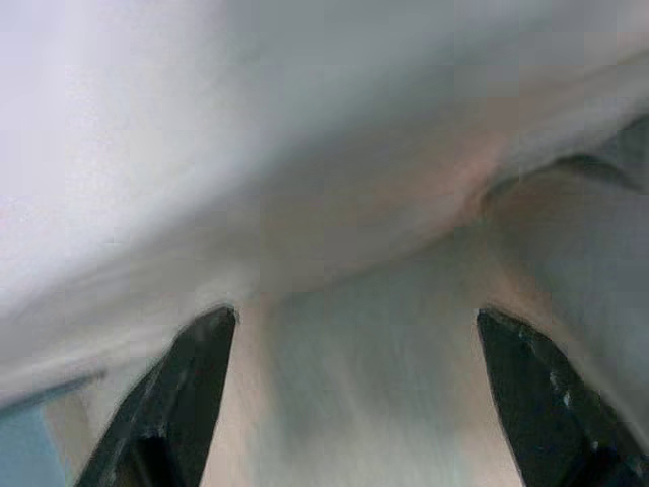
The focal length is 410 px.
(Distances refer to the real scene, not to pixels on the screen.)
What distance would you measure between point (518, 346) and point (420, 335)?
1.429ft

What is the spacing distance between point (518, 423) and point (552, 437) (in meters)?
0.014

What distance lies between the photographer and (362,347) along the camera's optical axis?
533mm

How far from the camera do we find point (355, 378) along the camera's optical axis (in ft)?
1.746

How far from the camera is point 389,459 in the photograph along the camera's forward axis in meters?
0.512

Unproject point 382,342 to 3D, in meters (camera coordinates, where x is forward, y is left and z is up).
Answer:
(0.526, -0.070, -0.127)

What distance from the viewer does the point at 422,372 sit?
1.667 ft

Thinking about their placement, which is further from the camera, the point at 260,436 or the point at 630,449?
the point at 260,436

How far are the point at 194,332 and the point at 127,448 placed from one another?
3.0cm

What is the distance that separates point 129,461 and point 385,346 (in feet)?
1.574

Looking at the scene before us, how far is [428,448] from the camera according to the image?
0.499 metres

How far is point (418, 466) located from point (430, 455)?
21 millimetres

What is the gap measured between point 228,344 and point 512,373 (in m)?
0.071

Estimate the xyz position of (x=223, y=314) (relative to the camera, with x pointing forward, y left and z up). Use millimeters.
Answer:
(106, 27, -18)

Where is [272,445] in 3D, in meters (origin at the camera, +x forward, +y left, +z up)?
(0.555, 0.076, -0.275)

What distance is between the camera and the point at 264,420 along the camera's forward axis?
1.841ft

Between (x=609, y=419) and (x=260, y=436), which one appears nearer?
(x=609, y=419)

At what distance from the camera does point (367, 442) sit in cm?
52.1

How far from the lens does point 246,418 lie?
56.8 cm

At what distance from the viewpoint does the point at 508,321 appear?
0.101 metres
